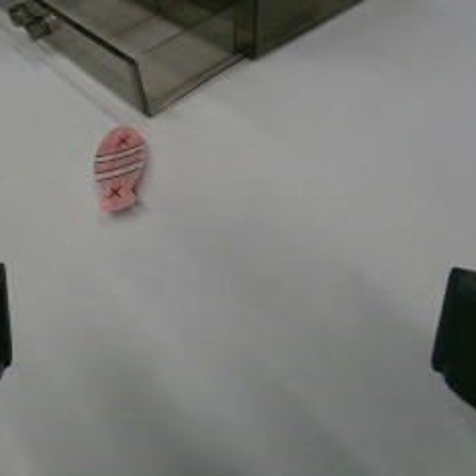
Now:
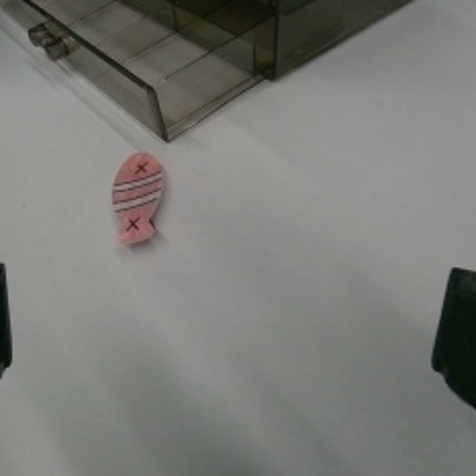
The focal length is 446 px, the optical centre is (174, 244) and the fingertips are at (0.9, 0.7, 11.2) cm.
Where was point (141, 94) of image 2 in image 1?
[123, 69]
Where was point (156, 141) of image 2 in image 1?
[138, 117]
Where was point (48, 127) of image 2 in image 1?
[29, 104]
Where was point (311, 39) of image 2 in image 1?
[289, 20]
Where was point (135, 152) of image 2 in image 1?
[117, 126]
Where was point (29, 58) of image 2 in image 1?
[10, 39]
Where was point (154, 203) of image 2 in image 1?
[136, 172]
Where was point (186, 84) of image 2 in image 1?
[167, 62]
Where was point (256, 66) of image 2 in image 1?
[236, 45]
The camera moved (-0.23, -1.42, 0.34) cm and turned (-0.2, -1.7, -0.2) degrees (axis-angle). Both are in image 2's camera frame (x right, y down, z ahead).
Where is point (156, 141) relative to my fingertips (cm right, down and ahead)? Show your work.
Same point in image 1: (138, 117)
Lens distortion: small
With the camera's turn undone = (138, 117) rotated by (0.2, 1.7, 0.2) degrees = (152, 115)
Disparity in y = 115 - 141 = -26 px
Pixels from centre = 115 - 244 = -129 px
Depth = (focal length * move down - pixels from centre * move ahead) / disparity = (446 * (-1.42) - (-129) * 0.34) / (-26) = (-633.32 - (-43.86)) / (-26) = -589.46 / (-26) = 22.7 cm
Right of the camera = (x - centre x) * depth / focal length = (156 - 174) * 22.7 / 446 = -0.9 cm
Down from the camera = (y - centre y) * depth / focal length = (141 - 244) * 22.7 / 446 = -5.2 cm
Offset = (right, down, depth) - fingertips = (-0.9, -5.2, 22.7) - (0.9, 0.7, 11.2) = (-1.8, -5.9, 11.5) cm
Between the fingers? no
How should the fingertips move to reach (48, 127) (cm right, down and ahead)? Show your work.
Same point in image 1: (29, 104)
Lens distortion: small
With the camera's turn undone = (29, 104) rotated by (0.2, 1.7, 0.2) degrees = (44, 103)
Disparity in y = 103 - 127 = -24 px
Pixels from centre = 103 - 244 = -141 px
Depth = (focal length * move down - pixels from centre * move ahead) / disparity = (446 * (-1.42) - (-141) * 0.34) / (-24) = (-633.32 - (-47.94)) / (-24) = -585.38 / (-24) = 24.4 cm
Right of the camera = (x - centre x) * depth / focal length = (48 - 174) * 24.4 / 446 = -6.9 cm
Down from the camera = (y - centre y) * depth / focal length = (127 - 244) * 24.4 / 446 = -6.4 cm
Offset = (right, down, depth) - fingertips = (-6.9, -6.4, 24.4) - (0.9, 0.7, 11.2) = (-7.8, -7.1, 13.2) cm
Between the fingers? no
